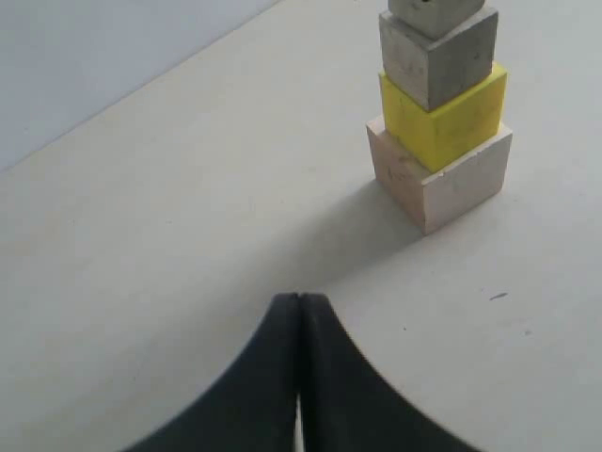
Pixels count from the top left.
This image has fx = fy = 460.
For this image, determine the depth of the spot at pixel column 410, row 224. (in centimeters) Digits only. 41.6
Okay, the spot at pixel column 493, row 143 versus the spot at pixel column 36, row 359: which one's closer to the camera? spot at pixel column 493, row 143
What's the camera's distance to the spot at pixel column 338, row 39 (centimeters)? Digits only. 57.6
The spot at pixel column 506, row 102 — depth (centimeters)? Digits only. 46.0
How much distance separates the camera from the spot at pixel column 442, row 59 (centimeters)? Digits only. 26.9
Give me the depth of the spot at pixel column 369, row 135. (in centimeters) Digits only. 39.7
